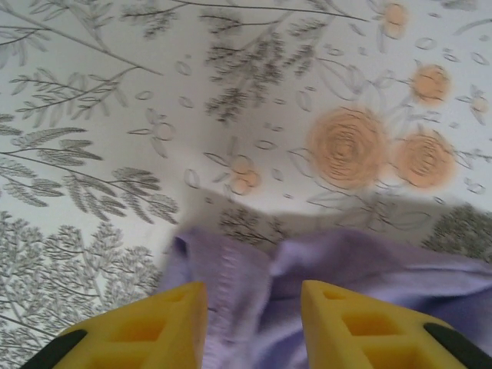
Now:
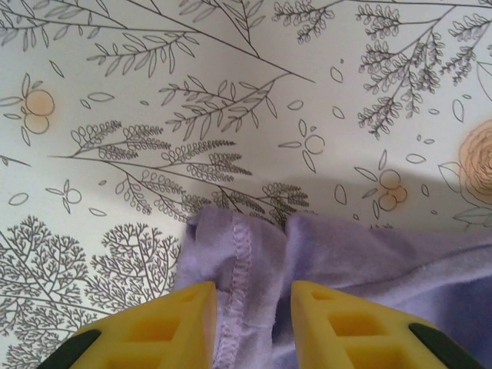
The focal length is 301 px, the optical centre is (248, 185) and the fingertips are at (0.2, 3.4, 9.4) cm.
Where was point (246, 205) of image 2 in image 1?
[97, 189]
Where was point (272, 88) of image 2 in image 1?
[121, 80]
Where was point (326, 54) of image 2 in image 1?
[172, 50]
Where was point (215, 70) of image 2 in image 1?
[65, 63]
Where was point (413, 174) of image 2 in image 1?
[263, 159]
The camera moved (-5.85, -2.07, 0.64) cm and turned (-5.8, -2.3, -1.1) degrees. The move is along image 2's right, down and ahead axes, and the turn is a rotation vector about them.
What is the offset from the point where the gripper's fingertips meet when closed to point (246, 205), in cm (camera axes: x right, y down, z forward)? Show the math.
Match in image 1: (97, 189)
Lens distortion: small
With the camera's turn undone = (97, 189) rotated by (5.8, 2.3, 1.1) degrees = (111, 156)
Parallax in x = 111 - 246 = -135 px
Pixels from centre = 111 - 248 = -137 px
Depth = (focal length * move right - pixels from centre * move ahead) / parallax = (301 * (-5.85) - (-137) * 0.64) / (-135) = (-1760.85 - (-87.68)) / (-135) = -1673.17 / (-135) = 12.4 cm
Right of the camera = (x - centre x) * depth / focal length = (246 - 248) * 12.4 / 301 = -0.1 cm
Down from the camera = (y - centre y) * depth / focal length = (205 - 185) * 12.4 / 301 = 0.8 cm
Offset = (right, down, depth) - fingertips = (-0.1, 0.8, 12.4) - (0.2, 3.4, 9.4) = (-0.3, -2.6, 3.0) cm
Between the fingers? no
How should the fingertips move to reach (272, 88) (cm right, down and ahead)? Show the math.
Match in image 1: (121, 80)
Lens distortion: small
With the camera's turn undone = (121, 80) rotated by (5.8, 2.3, 1.1) degrees = (132, 44)
Parallax in x = 132 - 272 = -140 px
Pixels from centre = 132 - 248 = -116 px
Depth = (focal length * move right - pixels from centre * move ahead) / parallax = (301 * (-5.85) - (-116) * 0.64) / (-140) = (-1760.85 - (-74.24)) / (-140) = -1686.61 / (-140) = 12.0 cm
Right of the camera = (x - centre x) * depth / focal length = (272 - 248) * 12.0 / 301 = 1.0 cm
Down from the camera = (y - centre y) * depth / focal length = (88 - 185) * 12.0 / 301 = -3.9 cm
Offset = (right, down, depth) - fingertips = (1.0, -3.9, 12.0) - (0.2, 3.4, 9.4) = (0.8, -7.3, 2.6) cm
Between the fingers? no
